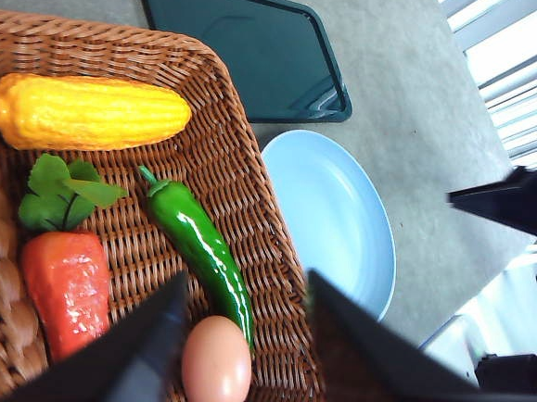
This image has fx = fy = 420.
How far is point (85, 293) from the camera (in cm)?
22.3
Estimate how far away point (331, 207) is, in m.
0.461
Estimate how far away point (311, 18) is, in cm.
56.5
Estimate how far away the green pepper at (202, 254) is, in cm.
29.6
